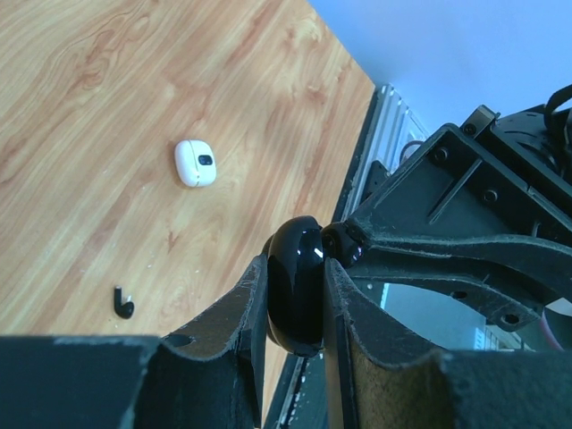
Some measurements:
<question>Is point (113, 58) in excess of 800 mm from the lens?
(A) Yes
(B) No</question>
<answer>B</answer>
<question>Depth ordering question: point (303, 277) in front of the white case at (195, 163) relative to the camera?
(A) Yes
(B) No</question>
<answer>A</answer>
<question>whether point (548, 214) is farther from the viewer than point (46, 117)
(A) Yes
(B) No</question>
<answer>B</answer>
<question>Need the farther of point (285, 150) and point (149, 223) from the camera.
(A) point (149, 223)
(B) point (285, 150)</question>
<answer>B</answer>
<question>How much distance separates the camera from point (458, 45)?
(A) 1254 mm
(B) 700 mm</question>
<answer>B</answer>
